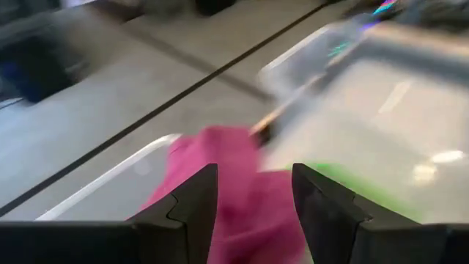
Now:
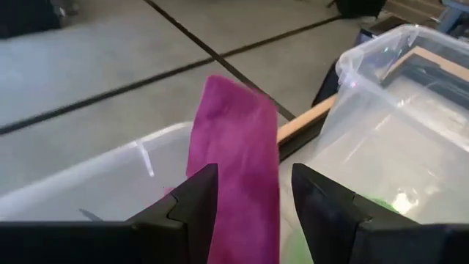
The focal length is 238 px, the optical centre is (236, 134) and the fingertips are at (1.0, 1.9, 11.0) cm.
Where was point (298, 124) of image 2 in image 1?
[260, 124]
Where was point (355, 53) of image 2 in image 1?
[272, 65]
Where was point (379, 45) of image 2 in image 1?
[298, 52]
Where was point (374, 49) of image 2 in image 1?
[296, 56]
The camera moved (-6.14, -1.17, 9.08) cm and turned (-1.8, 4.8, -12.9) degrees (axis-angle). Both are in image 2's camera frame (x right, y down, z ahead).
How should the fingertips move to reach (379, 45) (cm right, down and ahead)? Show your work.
Match in image 1: (298, 52)
Lens distortion: small
Corrected for the turn = (298, 52) rotated by (1.8, -4.8, 12.9) degrees = (295, 59)
Shift in x = 295 - 379 = -84 px
Pixels from centre = 295 - 236 = 59 px
Depth = (focal length * move right - pixels from centre * move ahead) / shift = (238 * (-6.14) - 59 * 9.08) / (-84) = (-1461.32 - 535.72) / (-84) = -1997.04 / (-84) = 23.8 cm
Right of the camera ≈ 14.6 cm
Down from the camera ≈ -9.0 cm
Offset = (right, down, depth) - fingertips = (14.6, -9.0, 23.8) - (1.0, 1.9, 11.0) = (13.6, -10.9, 12.8) cm
Would closing now pinch that exact spot? no
